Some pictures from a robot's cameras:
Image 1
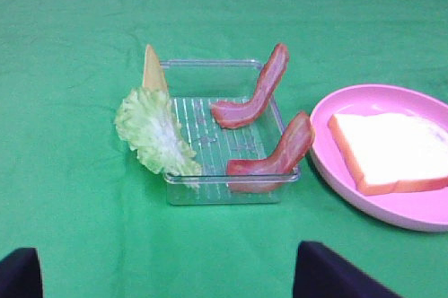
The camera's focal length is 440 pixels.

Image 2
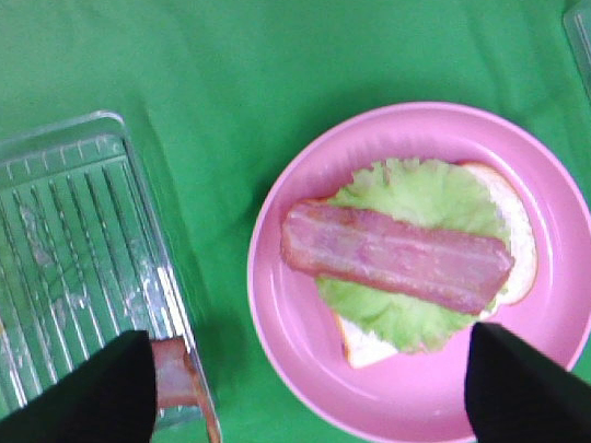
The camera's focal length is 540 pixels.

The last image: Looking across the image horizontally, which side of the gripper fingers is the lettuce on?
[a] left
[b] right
b
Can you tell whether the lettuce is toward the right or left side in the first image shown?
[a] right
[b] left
b
